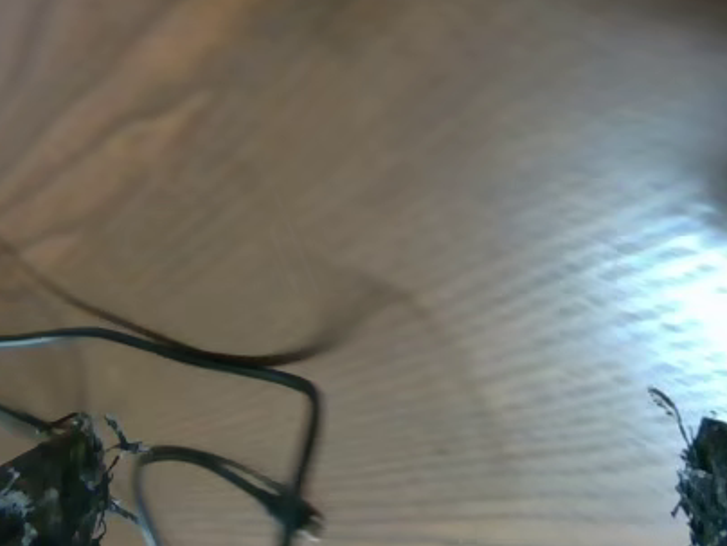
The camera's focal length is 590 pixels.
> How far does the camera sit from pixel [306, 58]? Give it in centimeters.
14.3 cm.
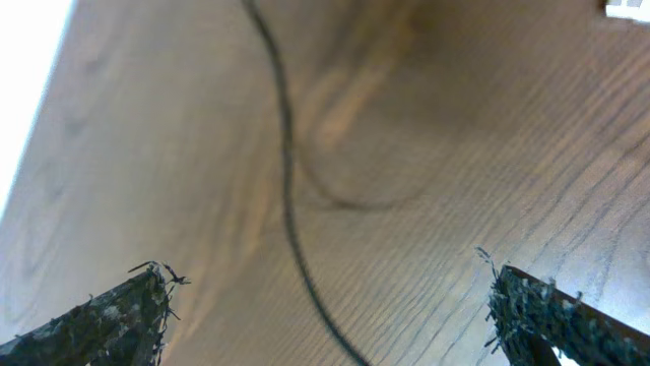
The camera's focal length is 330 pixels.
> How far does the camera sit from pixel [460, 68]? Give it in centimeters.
18.7 cm.
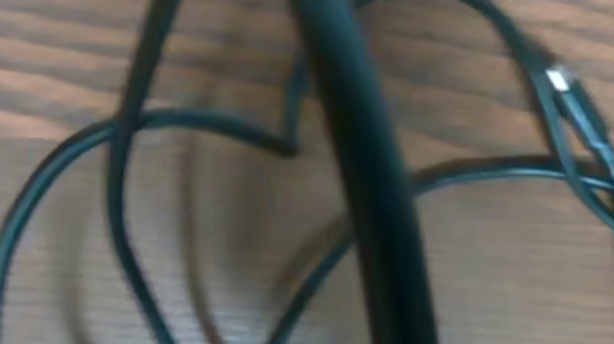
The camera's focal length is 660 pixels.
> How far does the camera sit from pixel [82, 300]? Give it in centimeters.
20.7 cm.
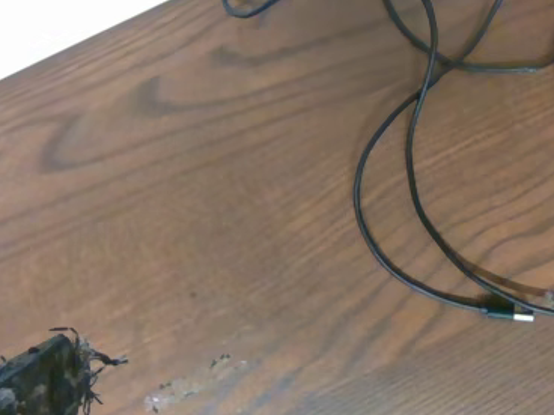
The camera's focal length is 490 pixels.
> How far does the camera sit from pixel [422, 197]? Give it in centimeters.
36.5 cm.
